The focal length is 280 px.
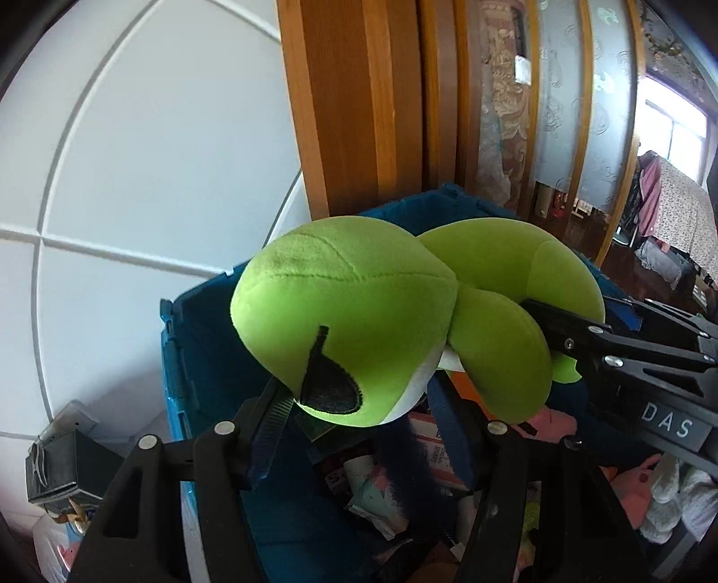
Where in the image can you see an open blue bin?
(180, 359)

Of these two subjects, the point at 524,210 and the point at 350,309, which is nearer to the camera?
the point at 350,309

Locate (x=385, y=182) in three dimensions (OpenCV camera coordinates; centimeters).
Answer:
(4.6, -20.3, 43.0)

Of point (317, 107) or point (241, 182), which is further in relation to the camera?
point (241, 182)

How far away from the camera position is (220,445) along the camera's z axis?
6.5 centimetres

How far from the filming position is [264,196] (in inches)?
16.77

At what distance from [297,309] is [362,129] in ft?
1.273

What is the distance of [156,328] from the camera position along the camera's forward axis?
1.257ft

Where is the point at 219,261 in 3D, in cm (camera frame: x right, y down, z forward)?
(-23.7, -7.2, 42.7)

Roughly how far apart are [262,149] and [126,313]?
347mm

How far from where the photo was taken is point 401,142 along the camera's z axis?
0.375 metres

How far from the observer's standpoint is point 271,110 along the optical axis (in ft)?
1.132

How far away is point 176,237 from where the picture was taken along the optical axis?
347 mm

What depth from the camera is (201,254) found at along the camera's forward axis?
0.395 meters

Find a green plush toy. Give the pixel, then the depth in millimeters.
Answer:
[359,305], 87 millimeters

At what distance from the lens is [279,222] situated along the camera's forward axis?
18.72 inches

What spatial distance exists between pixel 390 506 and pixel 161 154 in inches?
21.84

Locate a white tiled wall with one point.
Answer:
(135,157)

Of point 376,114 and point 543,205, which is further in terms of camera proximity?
point 543,205

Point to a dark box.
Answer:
[63,462]
